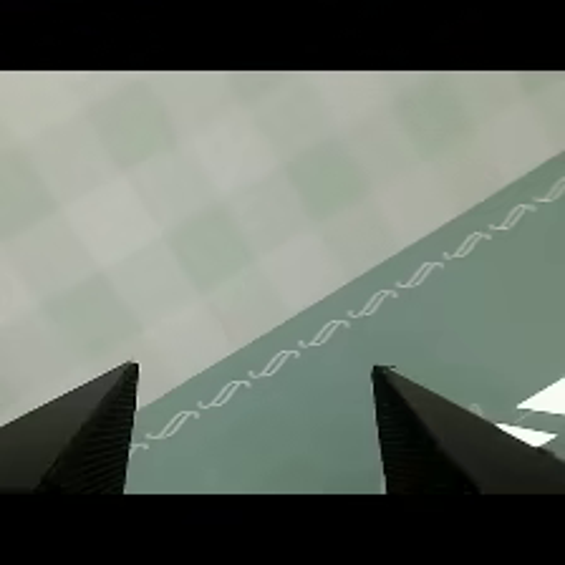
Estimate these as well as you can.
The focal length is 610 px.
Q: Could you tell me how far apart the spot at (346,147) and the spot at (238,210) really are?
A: about 7.4 cm
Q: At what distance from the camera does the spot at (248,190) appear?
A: about 34.3 cm
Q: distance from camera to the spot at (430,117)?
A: about 36.0 cm
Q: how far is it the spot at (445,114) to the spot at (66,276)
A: about 23.9 cm
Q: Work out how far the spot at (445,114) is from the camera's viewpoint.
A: about 36.2 cm
